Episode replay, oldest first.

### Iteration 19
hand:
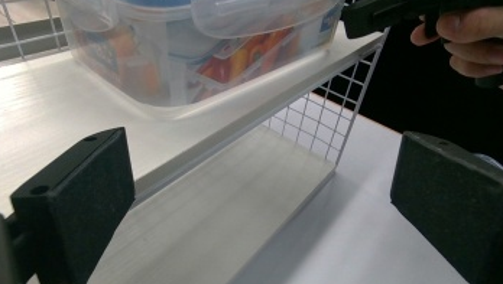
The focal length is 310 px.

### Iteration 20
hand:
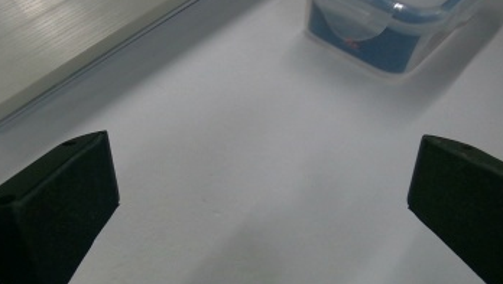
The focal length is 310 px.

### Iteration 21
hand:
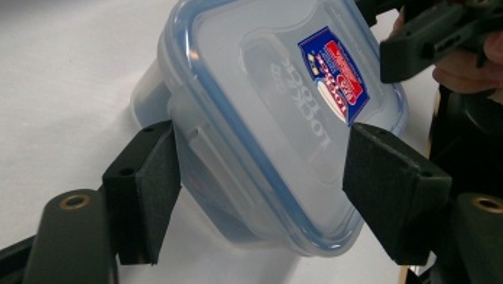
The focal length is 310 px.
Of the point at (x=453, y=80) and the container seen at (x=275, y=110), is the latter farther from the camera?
No

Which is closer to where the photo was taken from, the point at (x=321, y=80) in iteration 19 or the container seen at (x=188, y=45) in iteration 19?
container seen at (x=188, y=45) in iteration 19

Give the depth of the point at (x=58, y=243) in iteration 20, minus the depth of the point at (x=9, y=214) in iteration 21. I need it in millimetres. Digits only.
-23

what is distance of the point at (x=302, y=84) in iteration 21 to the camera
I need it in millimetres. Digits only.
112

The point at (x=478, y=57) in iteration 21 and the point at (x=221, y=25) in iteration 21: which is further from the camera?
point at (x=478, y=57) in iteration 21

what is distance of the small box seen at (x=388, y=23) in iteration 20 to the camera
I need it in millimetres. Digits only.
169

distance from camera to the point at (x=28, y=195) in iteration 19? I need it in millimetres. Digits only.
61

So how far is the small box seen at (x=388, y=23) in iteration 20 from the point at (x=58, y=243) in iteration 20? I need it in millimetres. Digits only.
175

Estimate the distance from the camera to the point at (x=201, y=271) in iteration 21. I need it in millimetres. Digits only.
118

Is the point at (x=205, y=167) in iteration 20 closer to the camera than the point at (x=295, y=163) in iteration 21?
No

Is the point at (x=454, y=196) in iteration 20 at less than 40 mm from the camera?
No

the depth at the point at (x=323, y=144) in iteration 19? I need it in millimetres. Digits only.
502

